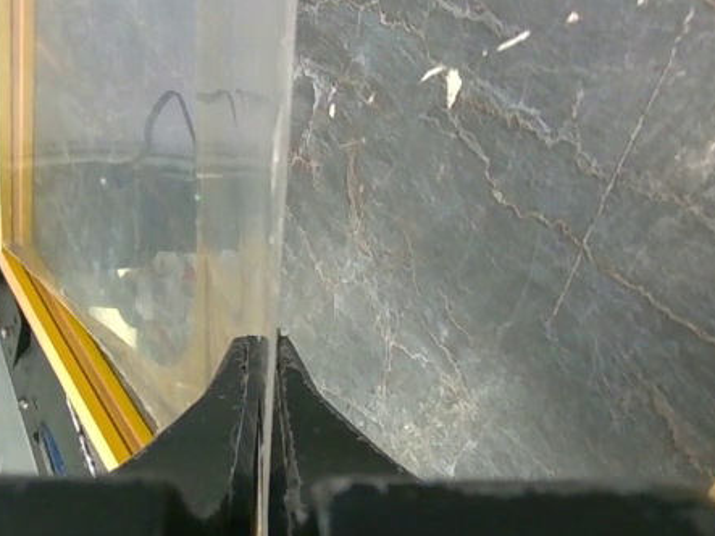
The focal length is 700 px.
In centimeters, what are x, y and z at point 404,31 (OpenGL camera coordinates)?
(1.0, 5.5, -16.4)

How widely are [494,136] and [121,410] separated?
241 mm

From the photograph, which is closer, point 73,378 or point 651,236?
point 651,236

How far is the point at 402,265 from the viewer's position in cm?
17.5

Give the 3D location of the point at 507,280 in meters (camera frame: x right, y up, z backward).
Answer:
(0.031, -0.003, -0.152)

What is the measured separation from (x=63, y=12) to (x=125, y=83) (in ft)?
0.29

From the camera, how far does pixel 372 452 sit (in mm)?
86

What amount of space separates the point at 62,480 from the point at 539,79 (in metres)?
0.13

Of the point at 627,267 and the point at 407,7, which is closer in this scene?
the point at 627,267

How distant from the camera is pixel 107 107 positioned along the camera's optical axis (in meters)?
0.31

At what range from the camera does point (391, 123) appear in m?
0.17

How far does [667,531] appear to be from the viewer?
0.113 ft

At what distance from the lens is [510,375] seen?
0.505ft

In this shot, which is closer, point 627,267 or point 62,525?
point 62,525

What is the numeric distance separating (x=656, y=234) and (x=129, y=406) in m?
0.27

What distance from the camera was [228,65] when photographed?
0.23 metres

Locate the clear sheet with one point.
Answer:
(157, 125)

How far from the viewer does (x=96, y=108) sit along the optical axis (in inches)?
12.60
